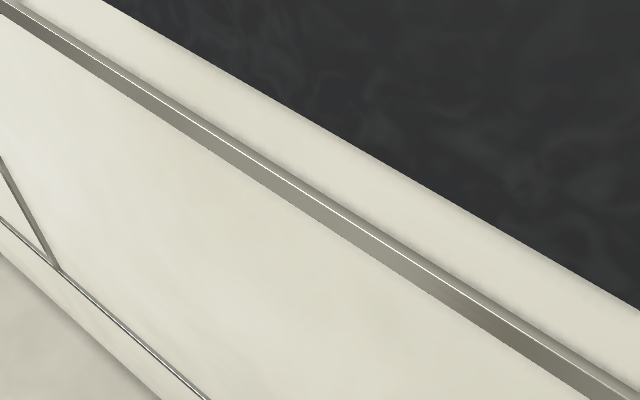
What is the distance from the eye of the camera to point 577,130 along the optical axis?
0.603ft

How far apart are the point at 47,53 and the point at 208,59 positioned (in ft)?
1.071

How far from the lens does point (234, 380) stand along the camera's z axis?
840 mm

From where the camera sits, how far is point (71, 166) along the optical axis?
2.220ft

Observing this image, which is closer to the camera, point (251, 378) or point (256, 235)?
point (256, 235)

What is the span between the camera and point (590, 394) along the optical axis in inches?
11.63

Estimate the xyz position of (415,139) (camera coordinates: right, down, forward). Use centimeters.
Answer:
(5.3, -3.3, 23.4)

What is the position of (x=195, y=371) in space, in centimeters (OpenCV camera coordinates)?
(-29.0, 40.0, 98.9)

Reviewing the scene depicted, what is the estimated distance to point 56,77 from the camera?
0.523 metres

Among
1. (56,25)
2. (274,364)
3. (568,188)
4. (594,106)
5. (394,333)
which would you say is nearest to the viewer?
(594,106)

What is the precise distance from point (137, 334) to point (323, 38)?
3.668 feet

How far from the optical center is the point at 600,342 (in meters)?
0.278

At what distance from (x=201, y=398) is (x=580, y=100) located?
1.127 m

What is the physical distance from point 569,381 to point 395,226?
162 millimetres

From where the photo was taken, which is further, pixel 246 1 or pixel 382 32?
pixel 246 1

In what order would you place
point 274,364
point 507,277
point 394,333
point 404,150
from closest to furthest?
1. point 404,150
2. point 507,277
3. point 394,333
4. point 274,364

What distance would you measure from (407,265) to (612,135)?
0.588ft

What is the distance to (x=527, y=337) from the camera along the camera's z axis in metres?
0.299

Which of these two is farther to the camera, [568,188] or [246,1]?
[246,1]

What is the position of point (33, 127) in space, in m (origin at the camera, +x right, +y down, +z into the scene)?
(-0.456, -0.115, 0.675)

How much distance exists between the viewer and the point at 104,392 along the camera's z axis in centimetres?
153.8

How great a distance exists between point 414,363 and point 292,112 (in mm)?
276

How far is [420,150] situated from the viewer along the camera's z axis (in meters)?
0.237
